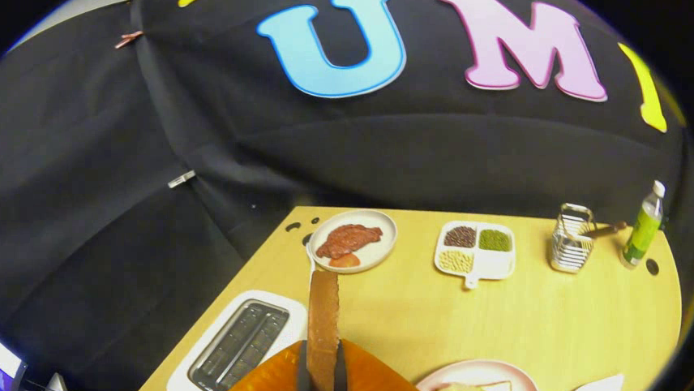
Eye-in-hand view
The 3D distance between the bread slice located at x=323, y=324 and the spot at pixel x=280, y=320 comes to 180 millimetres.
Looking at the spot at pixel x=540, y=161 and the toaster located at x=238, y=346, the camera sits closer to the toaster located at x=238, y=346.
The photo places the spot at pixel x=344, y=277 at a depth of 526 millimetres.
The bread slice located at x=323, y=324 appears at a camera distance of 114 millimetres.
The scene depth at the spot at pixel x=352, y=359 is 103 millimetres.
